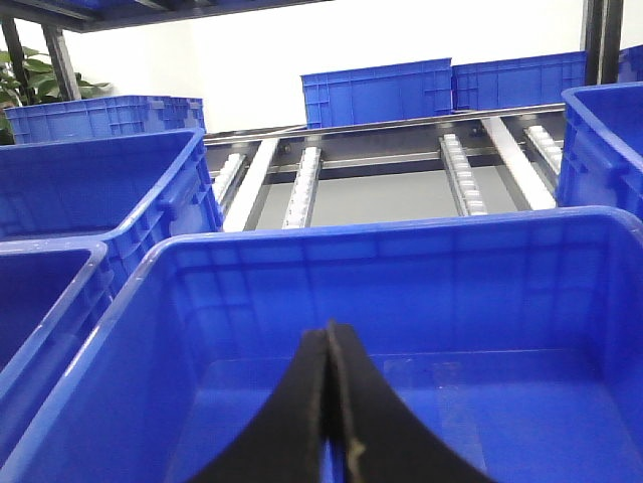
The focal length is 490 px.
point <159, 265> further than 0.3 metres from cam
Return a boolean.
true
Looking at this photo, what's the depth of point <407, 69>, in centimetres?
146 centimetres
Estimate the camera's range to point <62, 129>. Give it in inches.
63 inches
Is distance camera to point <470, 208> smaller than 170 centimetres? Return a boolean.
true
